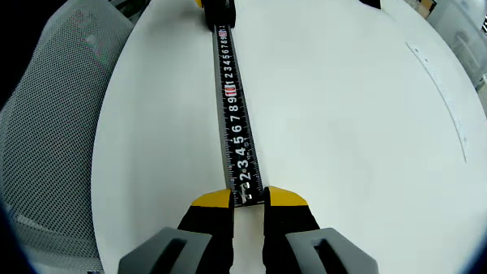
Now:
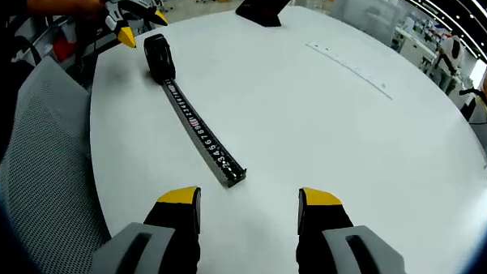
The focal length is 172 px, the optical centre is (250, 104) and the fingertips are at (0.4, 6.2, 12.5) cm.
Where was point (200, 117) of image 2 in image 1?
[242, 85]
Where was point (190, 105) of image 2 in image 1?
[235, 64]
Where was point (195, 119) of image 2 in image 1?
[234, 86]
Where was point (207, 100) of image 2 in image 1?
[260, 67]
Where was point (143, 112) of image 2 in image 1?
[181, 59]
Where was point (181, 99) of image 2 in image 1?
[228, 51]
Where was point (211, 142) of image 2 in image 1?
[240, 130]
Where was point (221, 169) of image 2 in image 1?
[235, 182]
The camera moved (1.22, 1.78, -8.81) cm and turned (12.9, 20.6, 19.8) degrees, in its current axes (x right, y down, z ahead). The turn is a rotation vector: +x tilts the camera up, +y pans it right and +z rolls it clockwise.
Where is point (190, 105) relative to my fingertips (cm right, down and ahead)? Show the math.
In image 1: (235, 64)
Lens distortion: too large to triangulate
Estimated depth ≈ 25.0 cm
Right of the camera ≈ -9.1 cm
Down from the camera ≈ 0.3 cm
Offset = (right, down, depth) - fingertips = (-9.1, 0.3, 25.0) - (0.4, 6.2, 12.5) = (-9.5, -5.9, 12.5) cm
Between the fingers? no
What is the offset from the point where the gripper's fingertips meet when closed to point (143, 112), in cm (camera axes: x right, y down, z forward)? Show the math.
In image 1: (181, 59)
Lens distortion: too large to triangulate
Estimated depth ≈ 24.7 cm
Right of the camera ≈ -17.7 cm
Down from the camera ≈ 1.4 cm
Offset = (right, down, depth) - fingertips = (-17.7, 1.4, 24.7) - (0.4, 6.2, 12.5) = (-18.1, -4.8, 12.2) cm
Between the fingers? no
